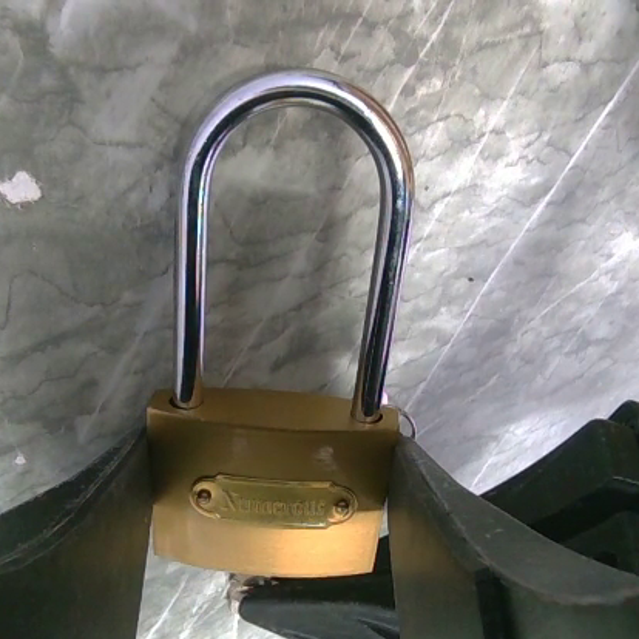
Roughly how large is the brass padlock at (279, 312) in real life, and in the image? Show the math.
Real span ≈ 11.1 cm
Edges: (262, 575), (295, 71)
Span in pixels = √((295 - 262)² + (575 - 71)²) = 505 px
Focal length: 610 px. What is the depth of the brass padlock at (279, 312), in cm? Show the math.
Depth = focal length × real span / span in pixels = 610 × 11.1 / 505 = 13.4 cm
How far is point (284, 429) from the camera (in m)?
0.133
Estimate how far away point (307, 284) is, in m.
0.155
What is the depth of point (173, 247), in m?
0.129
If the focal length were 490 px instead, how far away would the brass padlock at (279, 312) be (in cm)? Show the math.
Depth = focal length × real span / span in pixels = 490 × 11.1 / 505 = 10.8 cm
